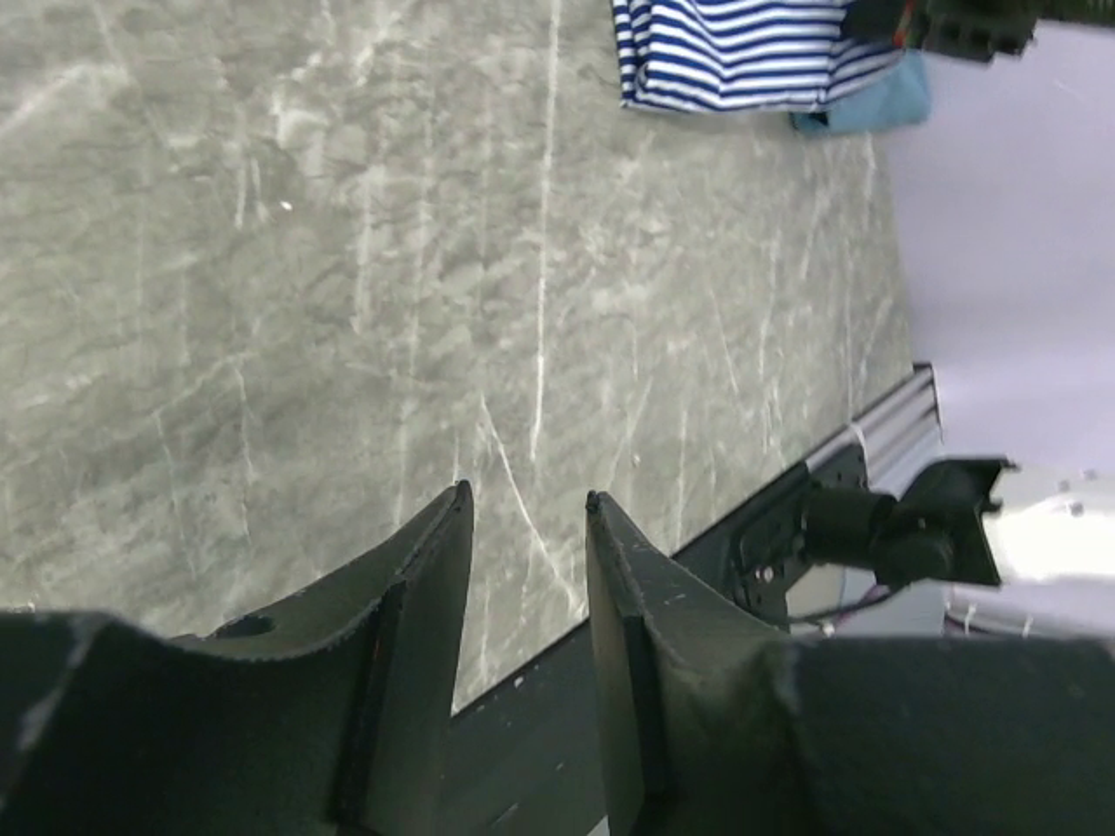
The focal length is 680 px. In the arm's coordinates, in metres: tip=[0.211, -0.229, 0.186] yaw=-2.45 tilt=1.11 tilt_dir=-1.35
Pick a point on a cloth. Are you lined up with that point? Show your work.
Cloth: at (699, 56)
Spot straight below the gripper: (258, 474)
Gap right in the picture ≈ 0.238 m
Gap up in the picture ≈ 0.255 m
Picture right, in the arm's axes = (cos(yaw), sin(yaw)) = (cos(-2.45), sin(-2.45)) = (-0.770, -0.638)
Picture up, in the arm's axes = (-sin(yaw), cos(yaw)) = (0.638, -0.770)
Move = gap right × picture right + gap up × picture up = 0.238 × (-0.770, -0.638) + 0.255 × (0.638, -0.770) = (-0.021, -0.348) m
Goal = tip + move = (0.211, -0.229) + (-0.021, -0.348) = (0.190, -0.577) m
Distance to move = √((-0.021)² + (-0.348)²) = 0.349 m
Lined up (within 0.02 m)? 0.349 ≥ 0.02, so no
